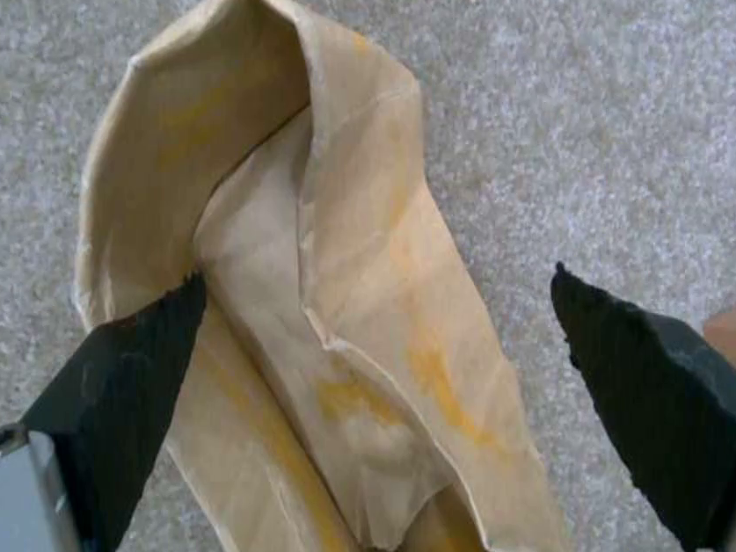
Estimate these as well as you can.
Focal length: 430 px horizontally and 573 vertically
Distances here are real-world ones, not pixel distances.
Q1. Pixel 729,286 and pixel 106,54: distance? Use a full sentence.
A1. Pixel 729,286 and pixel 106,54 sit about 13.8 in from each other.

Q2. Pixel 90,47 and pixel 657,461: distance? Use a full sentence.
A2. Pixel 90,47 and pixel 657,461 sit about 7.6 in from each other.

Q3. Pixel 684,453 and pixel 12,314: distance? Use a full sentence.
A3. Pixel 684,453 and pixel 12,314 sit about 7.7 in from each other.

